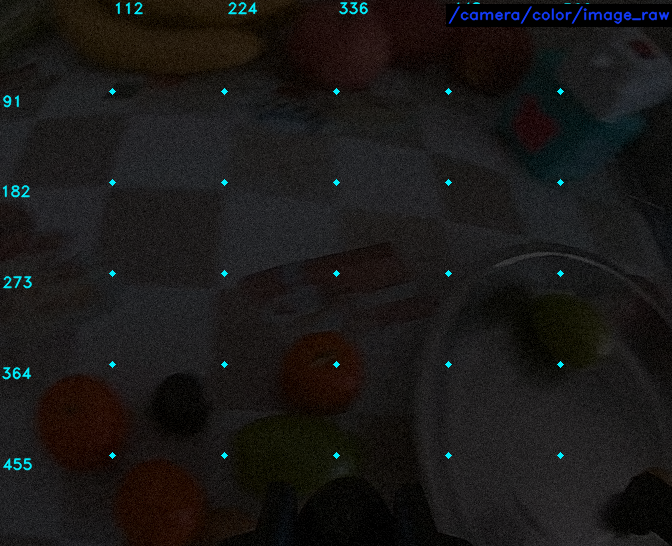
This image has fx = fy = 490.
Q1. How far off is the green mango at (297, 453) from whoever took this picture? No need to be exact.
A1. ~7 inches.

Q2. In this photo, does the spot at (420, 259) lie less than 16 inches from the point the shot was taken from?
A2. Yes.

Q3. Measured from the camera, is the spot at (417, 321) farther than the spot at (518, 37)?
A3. No.

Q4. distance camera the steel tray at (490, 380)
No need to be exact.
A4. ~10 inches.

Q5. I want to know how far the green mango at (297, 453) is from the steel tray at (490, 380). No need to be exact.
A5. ~5 inches.

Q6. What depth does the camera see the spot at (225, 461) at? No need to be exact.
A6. ~8 inches.

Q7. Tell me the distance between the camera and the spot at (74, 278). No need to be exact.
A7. ~9 inches.

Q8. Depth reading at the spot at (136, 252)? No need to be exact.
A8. ~10 inches.

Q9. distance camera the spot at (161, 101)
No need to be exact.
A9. ~12 inches.

